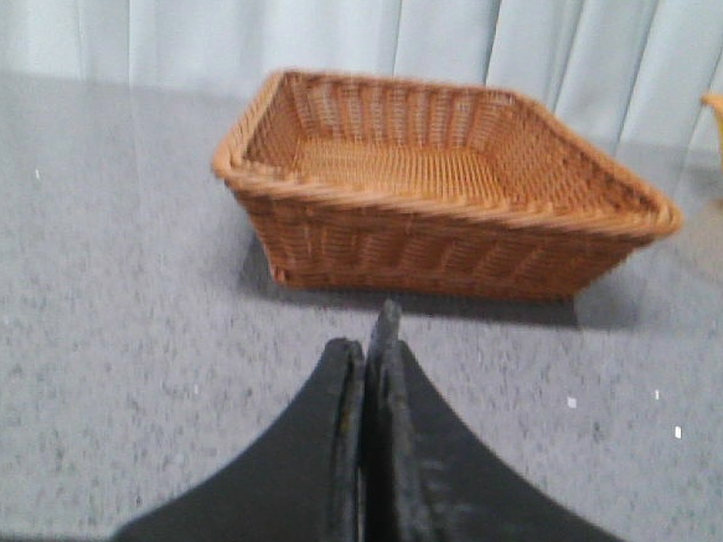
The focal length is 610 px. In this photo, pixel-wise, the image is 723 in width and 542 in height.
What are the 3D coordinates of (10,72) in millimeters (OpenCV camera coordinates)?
(-418, -237, 730)

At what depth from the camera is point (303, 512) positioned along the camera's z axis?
0.204ft

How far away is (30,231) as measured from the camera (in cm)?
35.8

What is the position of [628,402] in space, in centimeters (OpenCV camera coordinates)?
(11.8, 5.8, 27.1)

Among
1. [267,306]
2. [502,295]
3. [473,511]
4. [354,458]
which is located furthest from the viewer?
[502,295]

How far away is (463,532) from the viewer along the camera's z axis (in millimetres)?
60

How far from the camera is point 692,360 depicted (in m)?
0.31

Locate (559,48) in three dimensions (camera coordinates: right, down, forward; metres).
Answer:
(0.240, -0.268, 0.724)

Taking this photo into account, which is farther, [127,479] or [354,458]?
[127,479]

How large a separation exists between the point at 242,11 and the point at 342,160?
0.29 meters

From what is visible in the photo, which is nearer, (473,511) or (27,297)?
(473,511)

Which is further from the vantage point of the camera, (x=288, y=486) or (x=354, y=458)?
(x=354, y=458)

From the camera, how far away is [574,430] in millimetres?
249

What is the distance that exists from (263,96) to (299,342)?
243 millimetres

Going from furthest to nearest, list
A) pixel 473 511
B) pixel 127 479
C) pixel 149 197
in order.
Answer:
pixel 149 197 → pixel 127 479 → pixel 473 511

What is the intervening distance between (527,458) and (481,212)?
0.361 ft

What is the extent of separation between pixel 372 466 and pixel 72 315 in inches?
9.16

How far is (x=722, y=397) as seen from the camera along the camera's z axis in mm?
282

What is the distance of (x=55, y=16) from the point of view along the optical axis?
697 millimetres

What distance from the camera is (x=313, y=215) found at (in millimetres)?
285

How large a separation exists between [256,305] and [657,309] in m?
0.23

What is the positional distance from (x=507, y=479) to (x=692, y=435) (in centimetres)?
22.2

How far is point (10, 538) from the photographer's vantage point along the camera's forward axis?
182 mm
